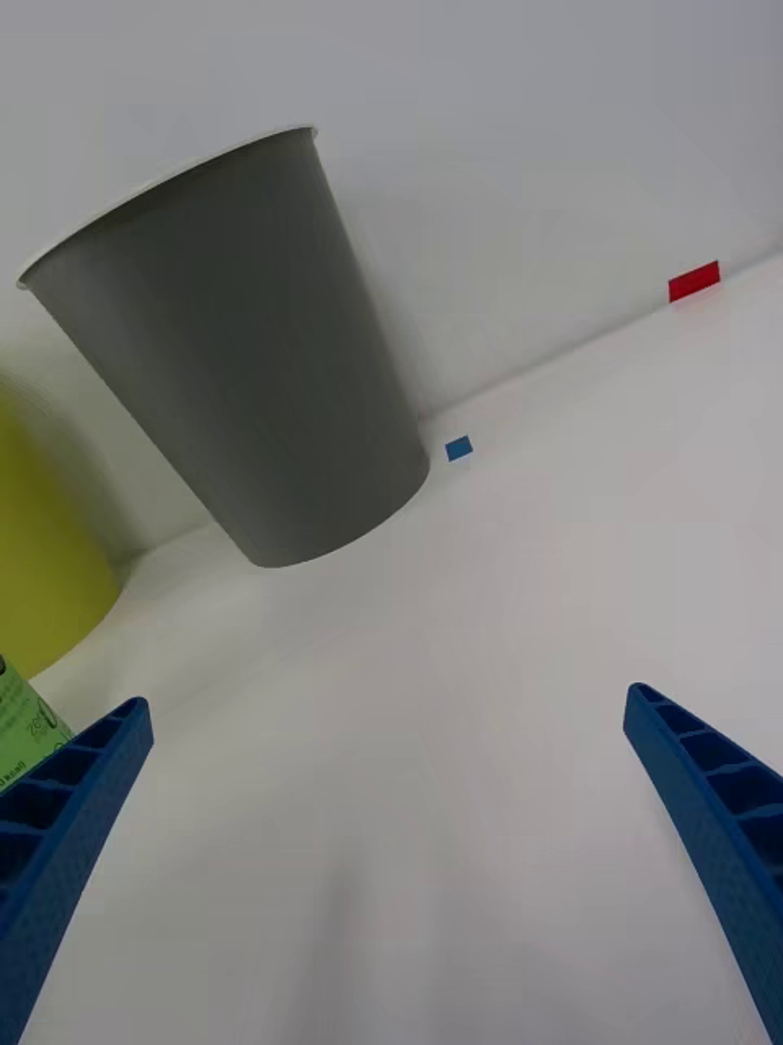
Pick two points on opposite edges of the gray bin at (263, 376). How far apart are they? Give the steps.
Actual size: about 22.8 cm
Edges: (151, 184), (366, 531)
Size in the image = sqrt((366 - 151)^2 + (531 - 184)^2) = 408 px
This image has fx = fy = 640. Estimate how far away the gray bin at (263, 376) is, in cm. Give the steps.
Depth = focal length * actual size / size in the image = 640 * 22.8 / 408 = 35.8 cm
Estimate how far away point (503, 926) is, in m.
0.169
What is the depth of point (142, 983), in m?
0.203
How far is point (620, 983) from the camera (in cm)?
14.7
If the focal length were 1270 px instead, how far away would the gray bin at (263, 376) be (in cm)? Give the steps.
Depth = focal length * actual size / size in the image = 1270 * 22.8 / 408 = 71.0 cm
